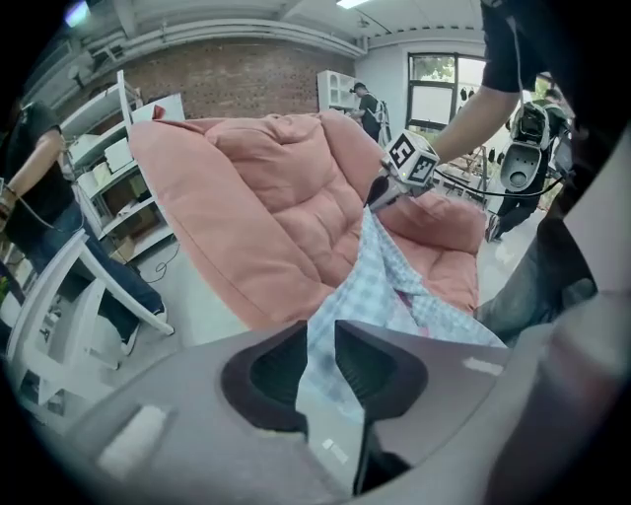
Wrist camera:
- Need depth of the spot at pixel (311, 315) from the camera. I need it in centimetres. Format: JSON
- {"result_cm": 12.3}
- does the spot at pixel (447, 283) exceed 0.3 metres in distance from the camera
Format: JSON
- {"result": true}
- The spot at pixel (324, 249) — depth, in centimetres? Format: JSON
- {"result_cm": 34.5}
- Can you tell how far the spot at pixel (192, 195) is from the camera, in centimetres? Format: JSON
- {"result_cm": 10.6}
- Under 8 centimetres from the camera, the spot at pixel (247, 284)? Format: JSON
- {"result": false}
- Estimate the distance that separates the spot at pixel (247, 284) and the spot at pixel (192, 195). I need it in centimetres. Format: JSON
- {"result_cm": 9.5}
